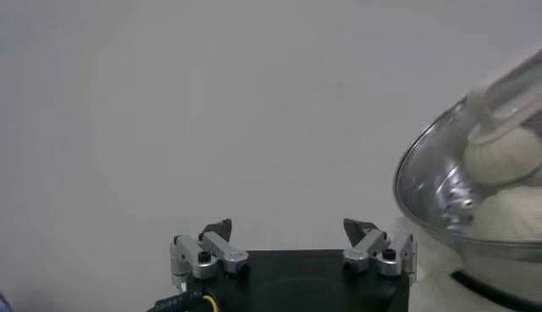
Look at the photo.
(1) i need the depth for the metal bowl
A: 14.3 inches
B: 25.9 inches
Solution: A: 14.3 inches
